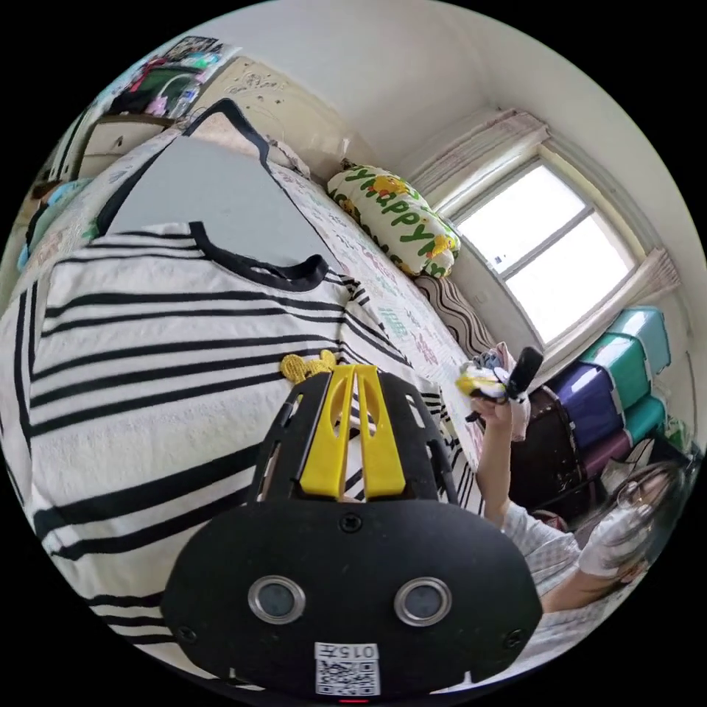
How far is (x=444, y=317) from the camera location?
4.283 feet

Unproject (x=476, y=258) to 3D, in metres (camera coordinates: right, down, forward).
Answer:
(0.985, -0.849, 1.439)

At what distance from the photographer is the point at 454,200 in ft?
4.79

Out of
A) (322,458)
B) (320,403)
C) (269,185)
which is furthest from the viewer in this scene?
(269,185)

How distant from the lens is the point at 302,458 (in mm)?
69

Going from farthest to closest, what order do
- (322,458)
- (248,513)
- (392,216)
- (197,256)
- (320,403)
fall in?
1. (392,216)
2. (197,256)
3. (320,403)
4. (322,458)
5. (248,513)

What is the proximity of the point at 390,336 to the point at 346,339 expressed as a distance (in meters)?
0.21

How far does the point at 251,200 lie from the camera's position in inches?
13.85

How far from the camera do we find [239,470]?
4.34 inches

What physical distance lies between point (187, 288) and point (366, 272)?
561 millimetres

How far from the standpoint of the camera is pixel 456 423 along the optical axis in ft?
1.53

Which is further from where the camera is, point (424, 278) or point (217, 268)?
point (424, 278)

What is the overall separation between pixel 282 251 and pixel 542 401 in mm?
1420

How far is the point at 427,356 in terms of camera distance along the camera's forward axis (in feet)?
1.92

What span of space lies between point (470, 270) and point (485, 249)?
1.291 ft

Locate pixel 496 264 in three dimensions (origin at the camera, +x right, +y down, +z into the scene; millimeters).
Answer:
(1244, -871, 1499)

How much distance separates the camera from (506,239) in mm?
1427

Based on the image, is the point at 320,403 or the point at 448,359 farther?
the point at 448,359

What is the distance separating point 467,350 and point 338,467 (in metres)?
1.40

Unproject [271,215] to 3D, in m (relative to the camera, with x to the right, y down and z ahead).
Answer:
(-0.198, -0.328, 0.375)

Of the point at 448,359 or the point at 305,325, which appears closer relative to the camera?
the point at 305,325

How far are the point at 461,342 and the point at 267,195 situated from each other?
4.269 feet

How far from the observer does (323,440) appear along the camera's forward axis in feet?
0.25
